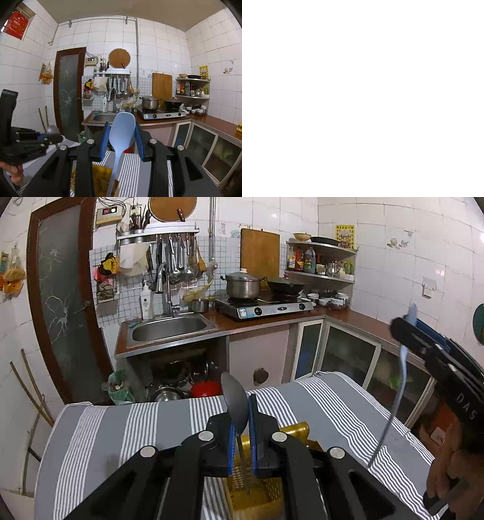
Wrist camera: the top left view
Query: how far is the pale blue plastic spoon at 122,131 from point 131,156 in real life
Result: 0.465 m or so.
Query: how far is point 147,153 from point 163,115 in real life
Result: 1.186 m or so.
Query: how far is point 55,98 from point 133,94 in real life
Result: 1.475 m or so.
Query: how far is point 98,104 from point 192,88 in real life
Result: 1.773 m or so.
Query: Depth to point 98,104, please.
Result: Somewhere near 1.534 m.
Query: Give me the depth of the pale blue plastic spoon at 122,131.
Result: Its depth is about 0.111 m.
